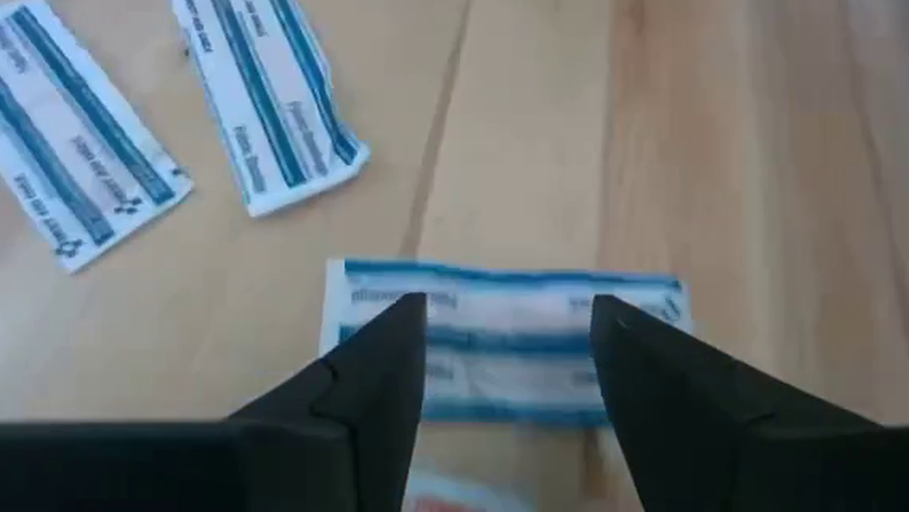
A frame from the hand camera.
Prompt: Scanning this photo from top to bottom, which do you reach first, the narrow white strip packet at (92, 174) or the white-and-blue fabric bandage strip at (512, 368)?
Response: the narrow white strip packet

Prompt: Putting the narrow white strip packet at (92, 174) into the spot the white-and-blue fabric bandage strip currently occupies means moving it which way in the image, left or right?
Response: right

Prompt: If a person described the narrow white strip packet at (92, 174) as being to the left of the white-and-blue fabric bandage strip here, did they make an error?
Response: no

